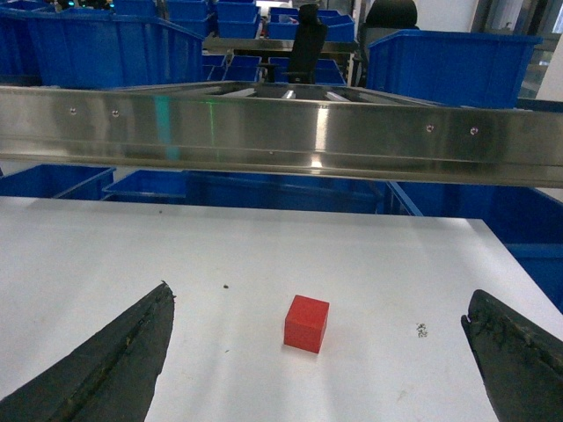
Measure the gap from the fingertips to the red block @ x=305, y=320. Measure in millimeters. 235
